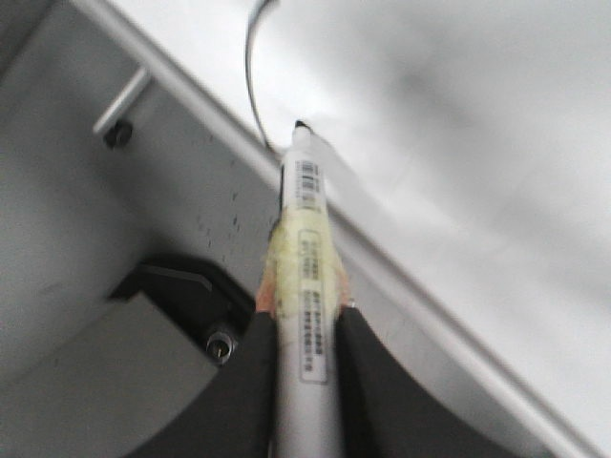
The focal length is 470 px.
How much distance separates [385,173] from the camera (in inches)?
6.23

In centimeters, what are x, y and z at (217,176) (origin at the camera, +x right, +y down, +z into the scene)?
(-21.1, -9.6, 107.3)

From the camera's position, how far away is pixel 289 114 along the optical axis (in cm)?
17.4

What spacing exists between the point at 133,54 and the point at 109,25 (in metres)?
0.017

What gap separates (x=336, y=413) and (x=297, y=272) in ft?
0.117

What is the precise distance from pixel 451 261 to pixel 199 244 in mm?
963

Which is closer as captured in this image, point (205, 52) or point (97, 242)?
point (205, 52)

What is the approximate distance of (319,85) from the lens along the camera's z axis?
150 mm

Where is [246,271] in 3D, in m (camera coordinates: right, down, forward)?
(-0.142, 0.119, 1.059)

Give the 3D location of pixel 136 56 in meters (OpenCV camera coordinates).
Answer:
(-0.080, -0.075, 0.219)

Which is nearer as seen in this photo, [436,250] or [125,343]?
[436,250]

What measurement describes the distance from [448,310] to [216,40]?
5.52 inches

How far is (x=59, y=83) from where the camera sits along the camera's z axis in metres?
1.138

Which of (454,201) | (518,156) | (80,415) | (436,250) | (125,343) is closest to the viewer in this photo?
(518,156)

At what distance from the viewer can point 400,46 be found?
0.386ft

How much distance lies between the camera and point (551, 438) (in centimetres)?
19.7

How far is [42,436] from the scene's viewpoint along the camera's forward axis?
592 mm

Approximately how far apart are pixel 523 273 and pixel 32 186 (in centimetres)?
125.7

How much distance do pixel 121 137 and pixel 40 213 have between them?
11.13 inches

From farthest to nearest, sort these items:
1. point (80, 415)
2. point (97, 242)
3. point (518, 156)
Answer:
point (97, 242) > point (80, 415) > point (518, 156)

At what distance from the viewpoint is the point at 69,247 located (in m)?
1.137

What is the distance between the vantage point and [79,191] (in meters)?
1.132

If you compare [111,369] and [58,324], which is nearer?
[111,369]
